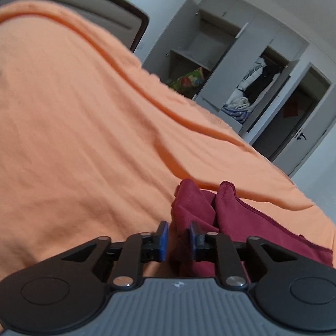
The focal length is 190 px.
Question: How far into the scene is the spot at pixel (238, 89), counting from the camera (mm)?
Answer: Its depth is about 2571 mm.

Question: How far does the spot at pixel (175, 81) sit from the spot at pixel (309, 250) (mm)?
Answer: Around 3213 mm.

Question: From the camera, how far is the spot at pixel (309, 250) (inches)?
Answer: Depth: 11.5 in.

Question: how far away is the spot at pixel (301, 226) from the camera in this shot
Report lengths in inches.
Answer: Looks like 17.1 in.

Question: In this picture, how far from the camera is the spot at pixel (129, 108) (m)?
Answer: The depth is 0.237 m.

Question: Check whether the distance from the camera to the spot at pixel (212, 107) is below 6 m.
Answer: Yes.

